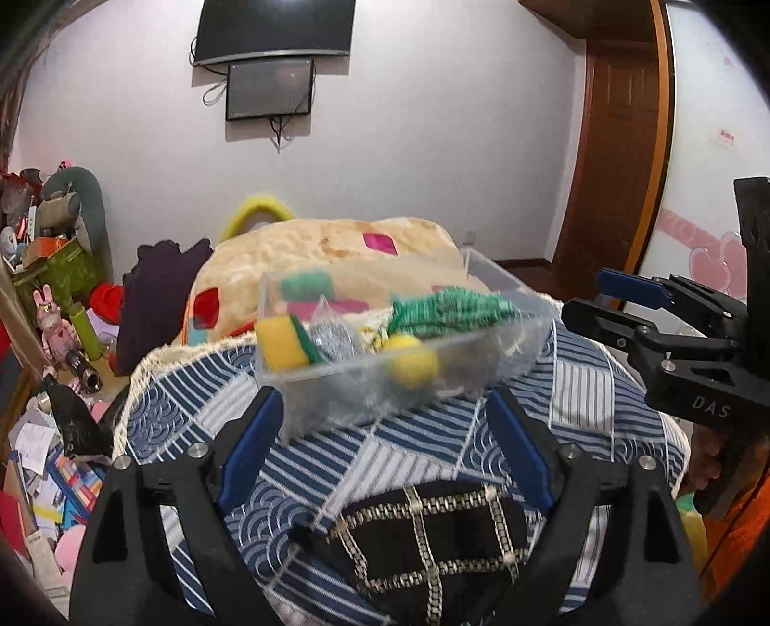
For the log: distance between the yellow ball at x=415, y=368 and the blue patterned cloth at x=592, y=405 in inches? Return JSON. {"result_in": 7.6}
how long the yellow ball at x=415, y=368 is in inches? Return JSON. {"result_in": 1.9}
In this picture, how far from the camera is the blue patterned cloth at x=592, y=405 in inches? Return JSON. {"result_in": 9.1}
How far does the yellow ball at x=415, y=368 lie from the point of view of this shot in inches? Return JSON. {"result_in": 8.2}
